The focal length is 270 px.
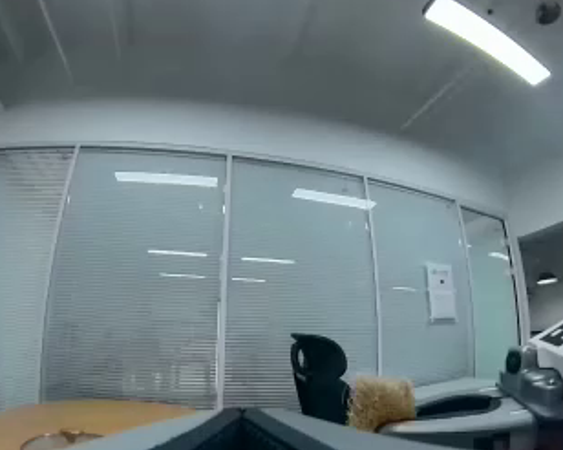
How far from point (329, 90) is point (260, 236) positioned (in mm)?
1686

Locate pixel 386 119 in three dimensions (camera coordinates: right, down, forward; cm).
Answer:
(105.1, -106.0, 272.2)

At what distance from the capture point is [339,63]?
2.672m

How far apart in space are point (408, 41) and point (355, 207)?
6.073 feet

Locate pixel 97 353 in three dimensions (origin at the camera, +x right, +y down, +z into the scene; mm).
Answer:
(-1065, 730, 1269)

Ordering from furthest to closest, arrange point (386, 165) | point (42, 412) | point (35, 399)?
1. point (386, 165)
2. point (35, 399)
3. point (42, 412)

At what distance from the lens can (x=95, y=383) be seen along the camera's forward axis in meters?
1.200

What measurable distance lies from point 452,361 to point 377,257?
1.140 meters

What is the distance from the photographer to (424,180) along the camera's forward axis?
264.1 centimetres

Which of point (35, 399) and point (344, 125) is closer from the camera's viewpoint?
point (35, 399)

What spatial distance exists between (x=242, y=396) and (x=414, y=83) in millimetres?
3376

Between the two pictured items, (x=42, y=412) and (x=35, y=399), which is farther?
(x=35, y=399)

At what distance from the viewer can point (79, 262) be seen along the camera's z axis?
1.432m

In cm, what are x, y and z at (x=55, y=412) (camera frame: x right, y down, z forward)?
(-96.4, 78.4, 77.1)

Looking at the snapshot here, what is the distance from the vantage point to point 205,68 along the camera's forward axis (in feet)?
7.505

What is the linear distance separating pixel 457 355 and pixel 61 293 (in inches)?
120.88

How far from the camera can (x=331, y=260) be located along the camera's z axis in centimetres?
196.6

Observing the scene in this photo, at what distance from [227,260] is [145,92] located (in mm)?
1554

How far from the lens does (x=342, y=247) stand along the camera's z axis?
2.037 meters

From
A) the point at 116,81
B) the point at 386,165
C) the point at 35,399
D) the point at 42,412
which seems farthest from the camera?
the point at 386,165

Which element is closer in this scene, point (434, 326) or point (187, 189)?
point (187, 189)

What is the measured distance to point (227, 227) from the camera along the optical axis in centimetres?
180.7

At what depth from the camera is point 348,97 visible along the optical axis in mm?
2663
